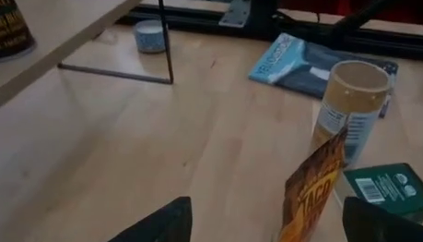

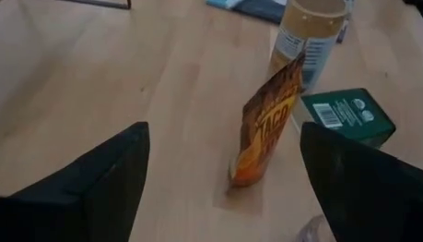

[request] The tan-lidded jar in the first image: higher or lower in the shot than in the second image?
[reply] lower
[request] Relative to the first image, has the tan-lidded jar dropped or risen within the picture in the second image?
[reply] risen
